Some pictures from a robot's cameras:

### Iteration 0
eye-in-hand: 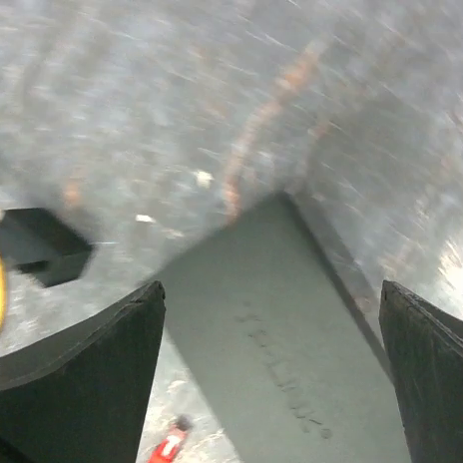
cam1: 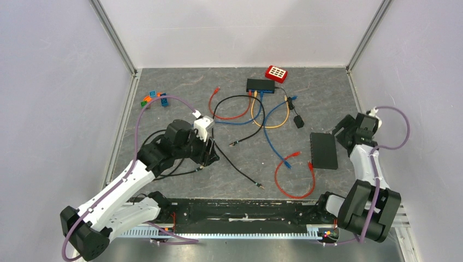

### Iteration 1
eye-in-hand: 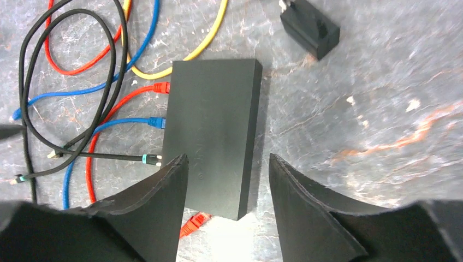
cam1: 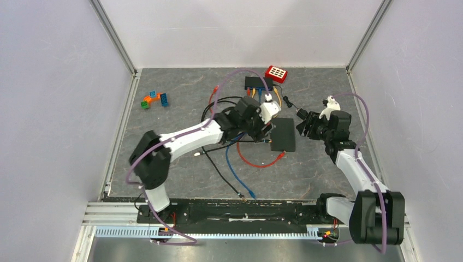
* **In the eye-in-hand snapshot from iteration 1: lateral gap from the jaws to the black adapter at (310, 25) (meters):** right: 0.070
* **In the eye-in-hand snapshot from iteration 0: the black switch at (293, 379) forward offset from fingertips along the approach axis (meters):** 0.011
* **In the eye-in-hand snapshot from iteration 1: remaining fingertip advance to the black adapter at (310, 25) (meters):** 0.117
